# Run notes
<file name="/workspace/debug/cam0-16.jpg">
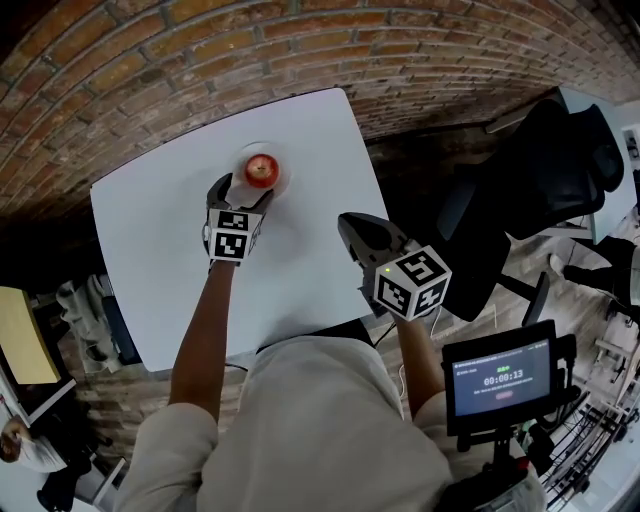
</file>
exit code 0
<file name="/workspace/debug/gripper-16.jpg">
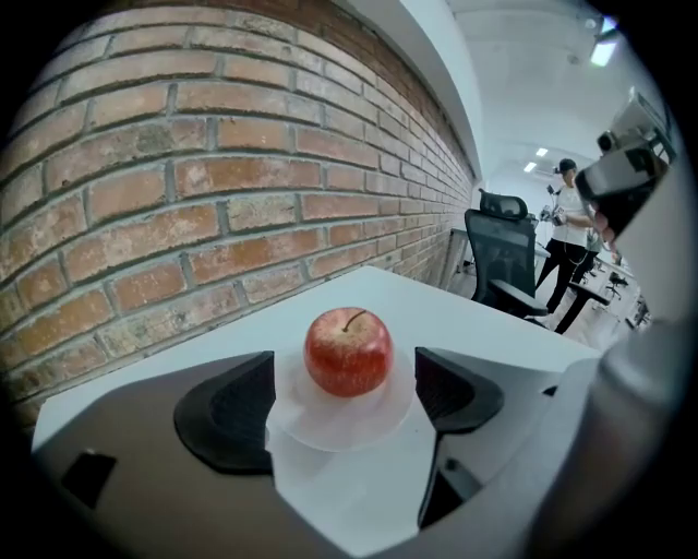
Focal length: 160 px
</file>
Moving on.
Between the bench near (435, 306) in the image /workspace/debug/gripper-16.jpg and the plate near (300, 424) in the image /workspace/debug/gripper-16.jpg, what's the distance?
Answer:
26.2 centimeters
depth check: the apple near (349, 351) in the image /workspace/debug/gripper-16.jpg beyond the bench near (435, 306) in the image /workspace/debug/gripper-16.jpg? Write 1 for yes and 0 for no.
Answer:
0
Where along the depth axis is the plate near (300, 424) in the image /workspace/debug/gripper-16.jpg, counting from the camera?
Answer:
11.3 centimeters
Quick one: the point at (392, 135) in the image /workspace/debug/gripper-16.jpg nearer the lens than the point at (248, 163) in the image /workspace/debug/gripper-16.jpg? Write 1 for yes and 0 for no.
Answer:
0
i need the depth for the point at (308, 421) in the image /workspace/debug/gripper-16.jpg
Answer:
11.5 centimeters
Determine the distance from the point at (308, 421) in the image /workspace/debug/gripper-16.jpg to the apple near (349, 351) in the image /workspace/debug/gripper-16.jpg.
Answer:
8.4 centimeters
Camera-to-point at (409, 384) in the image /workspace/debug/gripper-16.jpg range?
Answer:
14.1 centimeters
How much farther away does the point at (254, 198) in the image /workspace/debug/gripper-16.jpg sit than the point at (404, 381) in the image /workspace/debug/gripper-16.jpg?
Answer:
6.0 centimeters
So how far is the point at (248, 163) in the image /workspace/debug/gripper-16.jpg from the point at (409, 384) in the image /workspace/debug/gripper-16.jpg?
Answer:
33.4 centimeters
